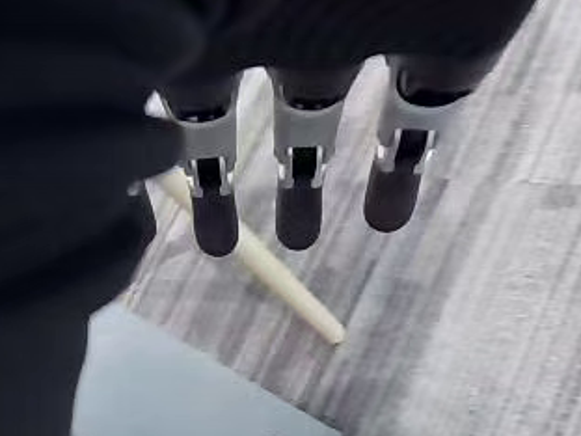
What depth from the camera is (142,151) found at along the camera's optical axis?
6.5cm

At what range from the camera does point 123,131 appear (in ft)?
0.202

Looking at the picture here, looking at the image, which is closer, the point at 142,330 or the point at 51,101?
the point at 51,101

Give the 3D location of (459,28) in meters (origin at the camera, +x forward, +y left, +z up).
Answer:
(0.091, -0.022, 0.025)

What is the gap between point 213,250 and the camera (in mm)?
191

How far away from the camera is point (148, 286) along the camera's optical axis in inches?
31.91

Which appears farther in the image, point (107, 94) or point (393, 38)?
point (393, 38)

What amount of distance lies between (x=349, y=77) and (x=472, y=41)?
0.050m

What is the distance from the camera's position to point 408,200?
17.7 cm

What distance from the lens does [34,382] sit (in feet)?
0.208

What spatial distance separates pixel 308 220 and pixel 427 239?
482 mm

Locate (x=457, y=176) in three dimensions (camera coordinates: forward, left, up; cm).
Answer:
(68.9, -17.6, 4.1)

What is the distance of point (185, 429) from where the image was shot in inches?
13.93

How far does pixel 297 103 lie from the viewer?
153mm

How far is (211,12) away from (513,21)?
0.048m

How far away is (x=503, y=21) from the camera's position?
0.303 feet

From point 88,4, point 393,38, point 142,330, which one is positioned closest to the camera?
point 88,4

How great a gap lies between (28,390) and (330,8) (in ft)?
0.198

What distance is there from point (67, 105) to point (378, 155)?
0.386ft

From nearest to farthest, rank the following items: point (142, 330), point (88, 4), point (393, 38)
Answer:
point (88, 4) → point (393, 38) → point (142, 330)

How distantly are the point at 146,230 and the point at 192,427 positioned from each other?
32.0 cm

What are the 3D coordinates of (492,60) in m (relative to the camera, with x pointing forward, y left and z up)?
(0.116, -0.034, 0.026)

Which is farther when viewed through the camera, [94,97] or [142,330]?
[142,330]
